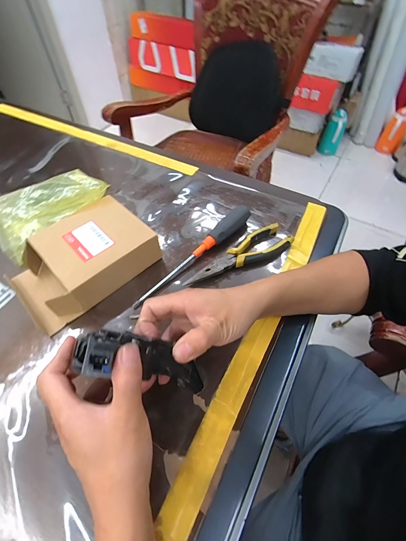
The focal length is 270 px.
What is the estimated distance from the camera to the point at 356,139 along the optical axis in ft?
7.280

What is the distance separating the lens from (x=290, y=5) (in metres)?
0.954

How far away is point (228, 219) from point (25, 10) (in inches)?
94.22

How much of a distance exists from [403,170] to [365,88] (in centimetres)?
75.3

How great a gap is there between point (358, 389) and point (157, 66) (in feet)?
8.906

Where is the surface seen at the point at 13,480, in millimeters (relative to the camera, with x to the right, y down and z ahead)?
(-200, 222, 286)

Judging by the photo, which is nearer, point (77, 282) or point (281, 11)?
point (77, 282)

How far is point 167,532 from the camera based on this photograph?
0.260 metres

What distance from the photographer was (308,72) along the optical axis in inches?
67.75

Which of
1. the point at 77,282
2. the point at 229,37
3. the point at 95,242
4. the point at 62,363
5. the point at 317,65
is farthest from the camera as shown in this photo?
the point at 317,65

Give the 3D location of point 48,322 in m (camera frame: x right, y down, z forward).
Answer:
(-0.216, 0.073, 0.380)

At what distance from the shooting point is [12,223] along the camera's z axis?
459mm

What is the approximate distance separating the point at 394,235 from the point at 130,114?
1.656 m

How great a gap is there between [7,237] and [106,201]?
17.2 cm

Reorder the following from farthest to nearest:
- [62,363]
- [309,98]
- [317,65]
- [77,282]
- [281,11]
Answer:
[309,98] → [317,65] → [281,11] → [77,282] → [62,363]

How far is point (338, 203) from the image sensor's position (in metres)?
2.119

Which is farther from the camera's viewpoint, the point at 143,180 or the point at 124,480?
the point at 143,180

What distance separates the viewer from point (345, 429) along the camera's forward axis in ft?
1.565

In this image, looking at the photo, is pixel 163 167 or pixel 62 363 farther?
pixel 163 167

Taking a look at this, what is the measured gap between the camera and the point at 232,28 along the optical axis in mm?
1060

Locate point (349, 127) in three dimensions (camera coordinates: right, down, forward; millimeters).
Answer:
(1175, -1146, 2175)

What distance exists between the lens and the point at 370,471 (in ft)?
1.167

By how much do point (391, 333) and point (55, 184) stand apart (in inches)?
26.72
